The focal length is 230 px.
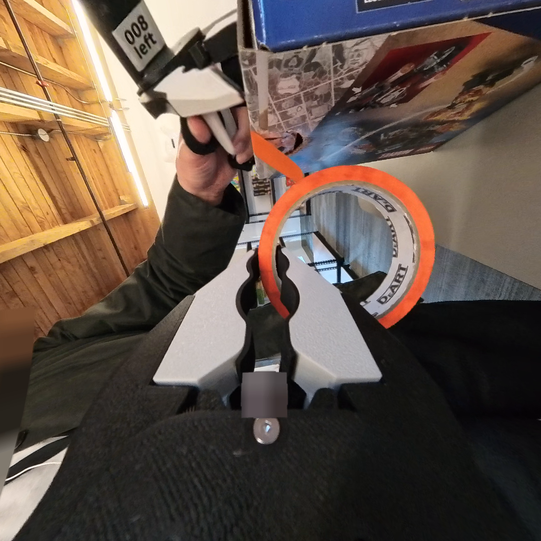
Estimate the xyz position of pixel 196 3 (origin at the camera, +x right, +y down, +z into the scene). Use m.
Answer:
(-1.059, -3.803, 3.237)

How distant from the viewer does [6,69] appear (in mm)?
2484

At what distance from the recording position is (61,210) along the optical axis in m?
2.971

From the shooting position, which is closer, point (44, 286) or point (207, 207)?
point (207, 207)

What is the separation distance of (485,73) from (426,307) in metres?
0.266

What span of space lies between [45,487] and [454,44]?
393 mm

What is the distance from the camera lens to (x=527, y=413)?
20.4 cm

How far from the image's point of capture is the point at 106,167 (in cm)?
398.1

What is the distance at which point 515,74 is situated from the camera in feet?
0.346

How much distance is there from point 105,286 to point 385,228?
12.910ft

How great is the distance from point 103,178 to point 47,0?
2.257 metres

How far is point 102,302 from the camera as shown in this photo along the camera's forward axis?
1.297 feet

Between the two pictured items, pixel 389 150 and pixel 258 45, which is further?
pixel 389 150

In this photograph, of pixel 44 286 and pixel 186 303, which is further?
pixel 44 286

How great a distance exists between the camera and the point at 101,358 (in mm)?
317

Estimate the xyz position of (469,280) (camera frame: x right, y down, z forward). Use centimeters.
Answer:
(92.1, 4.8, 105.2)

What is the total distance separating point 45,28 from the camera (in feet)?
9.946

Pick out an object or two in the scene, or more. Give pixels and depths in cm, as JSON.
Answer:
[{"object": "dark sleeve", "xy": [175, 248], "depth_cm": 31.7}, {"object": "orange tape roll", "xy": [421, 234], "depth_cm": 12.3}, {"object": "box", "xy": [380, 88], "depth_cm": 10.0}]
